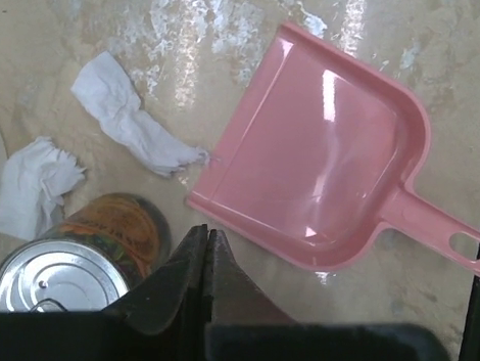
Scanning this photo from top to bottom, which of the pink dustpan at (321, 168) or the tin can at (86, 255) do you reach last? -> the tin can
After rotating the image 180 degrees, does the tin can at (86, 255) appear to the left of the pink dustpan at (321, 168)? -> no
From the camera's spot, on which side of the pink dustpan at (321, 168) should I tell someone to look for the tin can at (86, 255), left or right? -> left
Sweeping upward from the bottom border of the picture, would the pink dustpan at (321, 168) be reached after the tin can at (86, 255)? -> yes
